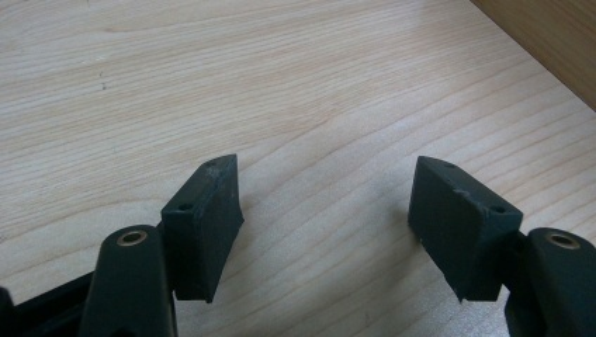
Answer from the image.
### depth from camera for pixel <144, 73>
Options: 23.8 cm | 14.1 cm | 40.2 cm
14.1 cm

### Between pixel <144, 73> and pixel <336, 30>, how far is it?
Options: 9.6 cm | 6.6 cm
9.6 cm

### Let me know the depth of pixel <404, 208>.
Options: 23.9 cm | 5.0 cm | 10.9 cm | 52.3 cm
10.9 cm

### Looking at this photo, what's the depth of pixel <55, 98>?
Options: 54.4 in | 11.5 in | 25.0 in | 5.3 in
5.3 in

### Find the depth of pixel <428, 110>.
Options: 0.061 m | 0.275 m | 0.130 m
0.130 m

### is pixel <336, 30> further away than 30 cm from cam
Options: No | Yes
No

